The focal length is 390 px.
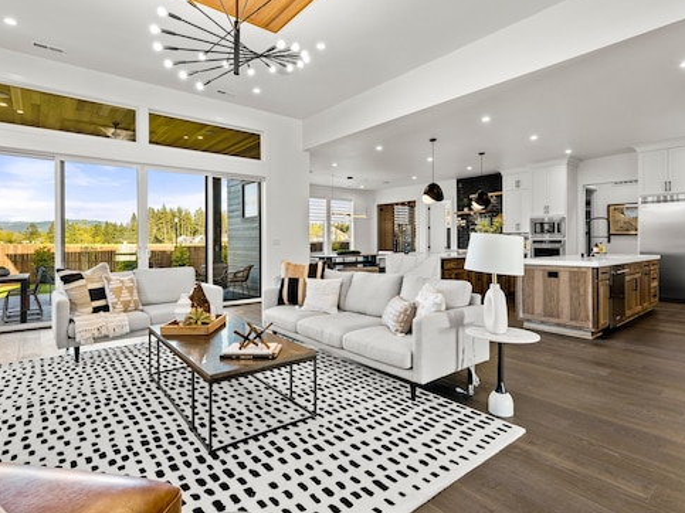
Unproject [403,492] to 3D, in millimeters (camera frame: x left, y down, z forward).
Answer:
(-283, 1095, 1832)

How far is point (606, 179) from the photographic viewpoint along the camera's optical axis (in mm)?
8097

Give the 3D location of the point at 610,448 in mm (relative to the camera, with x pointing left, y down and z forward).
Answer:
(-1522, 1089, 2247)

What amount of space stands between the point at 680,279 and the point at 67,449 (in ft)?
29.0

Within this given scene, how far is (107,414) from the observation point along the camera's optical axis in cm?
258

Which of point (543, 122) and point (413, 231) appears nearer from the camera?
point (543, 122)

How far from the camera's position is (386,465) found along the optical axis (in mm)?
2041

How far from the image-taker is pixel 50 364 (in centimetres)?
356

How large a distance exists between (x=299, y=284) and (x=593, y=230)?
7.21 metres

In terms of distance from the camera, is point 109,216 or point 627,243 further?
point 627,243

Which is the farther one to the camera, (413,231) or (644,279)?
(413,231)

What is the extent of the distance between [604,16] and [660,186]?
17.6ft

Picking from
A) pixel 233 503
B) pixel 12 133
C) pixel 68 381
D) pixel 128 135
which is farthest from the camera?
pixel 128 135

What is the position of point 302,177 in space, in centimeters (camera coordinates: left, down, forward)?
(73, -144, 706)

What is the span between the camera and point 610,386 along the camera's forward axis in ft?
10.5

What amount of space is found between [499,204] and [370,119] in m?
5.49

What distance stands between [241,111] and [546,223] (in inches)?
262

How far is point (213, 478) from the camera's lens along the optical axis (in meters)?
1.94

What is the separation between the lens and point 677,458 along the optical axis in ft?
7.05

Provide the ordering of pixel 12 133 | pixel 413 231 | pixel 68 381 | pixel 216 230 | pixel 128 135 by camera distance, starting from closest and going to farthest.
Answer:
pixel 68 381 < pixel 12 133 < pixel 128 135 < pixel 216 230 < pixel 413 231

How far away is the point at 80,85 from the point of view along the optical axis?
16.1 ft

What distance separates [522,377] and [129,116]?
5811 mm

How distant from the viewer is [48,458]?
2.09 meters
